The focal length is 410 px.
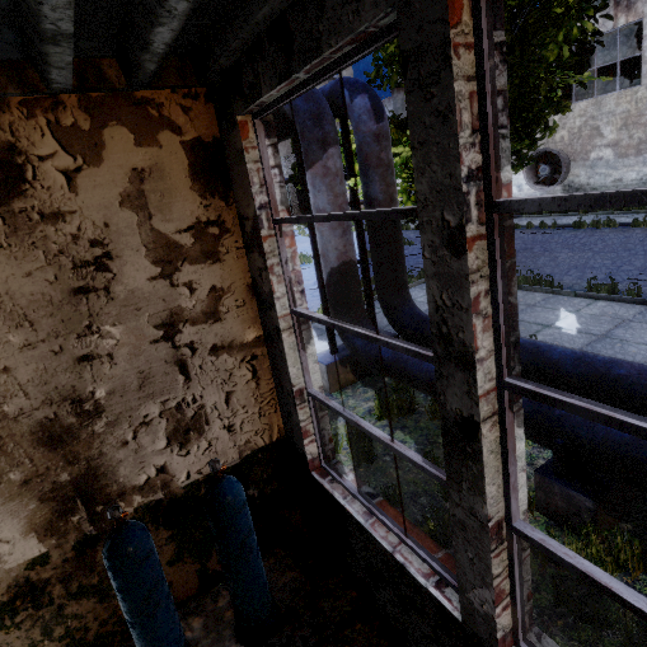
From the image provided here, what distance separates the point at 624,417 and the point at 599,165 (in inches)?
932

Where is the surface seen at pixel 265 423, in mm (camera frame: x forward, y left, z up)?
(4081, 590, -984)

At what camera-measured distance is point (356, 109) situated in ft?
20.6

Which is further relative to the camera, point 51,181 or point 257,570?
point 257,570

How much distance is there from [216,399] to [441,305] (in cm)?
257

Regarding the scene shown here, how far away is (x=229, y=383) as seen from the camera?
3.79m

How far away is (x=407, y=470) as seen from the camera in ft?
17.8

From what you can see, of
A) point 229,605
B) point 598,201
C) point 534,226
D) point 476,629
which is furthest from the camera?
point 534,226

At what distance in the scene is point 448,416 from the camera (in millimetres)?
2029

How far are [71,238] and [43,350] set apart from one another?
2.80ft

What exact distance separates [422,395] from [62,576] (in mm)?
5383

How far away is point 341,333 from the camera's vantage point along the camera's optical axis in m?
6.77

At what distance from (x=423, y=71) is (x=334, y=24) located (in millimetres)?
615

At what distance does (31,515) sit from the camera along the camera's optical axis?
3.11 m

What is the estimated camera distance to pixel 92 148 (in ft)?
9.30

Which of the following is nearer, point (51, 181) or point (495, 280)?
point (495, 280)

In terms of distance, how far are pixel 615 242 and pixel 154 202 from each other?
16454 mm

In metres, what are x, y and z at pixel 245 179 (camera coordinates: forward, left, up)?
(3.14, 0.62, 1.15)

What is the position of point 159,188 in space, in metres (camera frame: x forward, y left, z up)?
(3.13, 1.32, 1.08)

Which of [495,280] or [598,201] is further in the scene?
[495,280]

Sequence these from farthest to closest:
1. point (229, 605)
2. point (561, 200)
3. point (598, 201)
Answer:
point (229, 605) > point (561, 200) > point (598, 201)

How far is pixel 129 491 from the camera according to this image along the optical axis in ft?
11.4

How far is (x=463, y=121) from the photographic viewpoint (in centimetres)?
148
